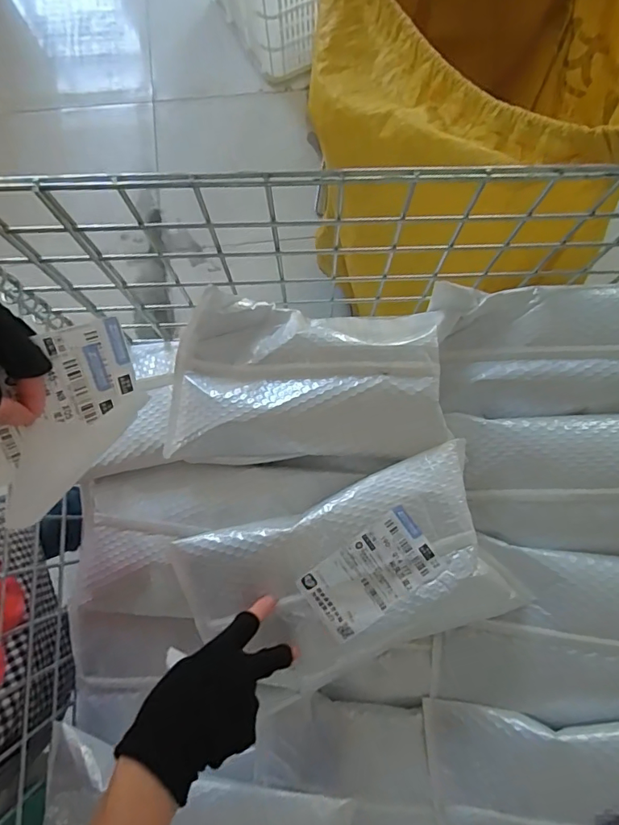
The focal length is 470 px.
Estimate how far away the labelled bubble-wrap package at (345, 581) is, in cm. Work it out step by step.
Endpoints: (196, 629), (473, 526)
Actual size: about 30.0 cm
Size in pixels = sqrt((473 - 196)^2 + (629 - 526)^2) = 296 px
Distance = focal length * actual size / size in pixels = 470 * 30.0 / 296 = 47.6 cm
